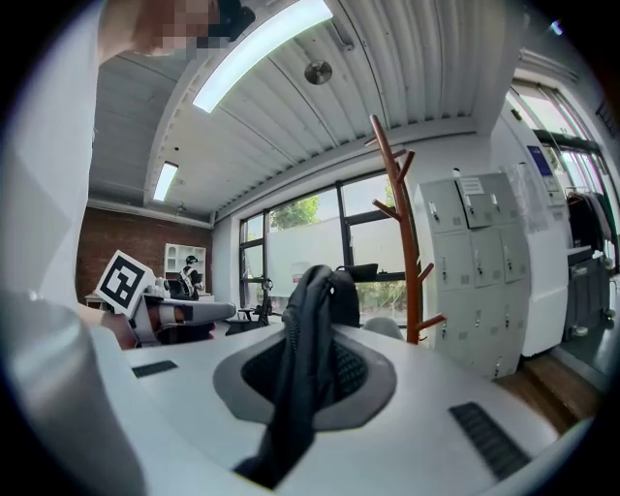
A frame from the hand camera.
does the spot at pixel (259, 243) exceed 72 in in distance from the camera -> Yes
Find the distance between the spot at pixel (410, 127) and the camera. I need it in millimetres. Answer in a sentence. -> The spot at pixel (410, 127) sits 1399 mm from the camera.
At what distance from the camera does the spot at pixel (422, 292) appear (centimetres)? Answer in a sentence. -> In camera coordinates, the spot at pixel (422, 292) has a depth of 147.9 cm.
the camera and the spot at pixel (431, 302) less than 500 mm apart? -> No
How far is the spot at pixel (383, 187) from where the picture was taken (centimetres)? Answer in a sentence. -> Looking through the camera, the spot at pixel (383, 187) is about 195.5 cm away.
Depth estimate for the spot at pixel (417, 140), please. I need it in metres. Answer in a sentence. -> Measured from the camera, the spot at pixel (417, 140) is 1.444 m away.
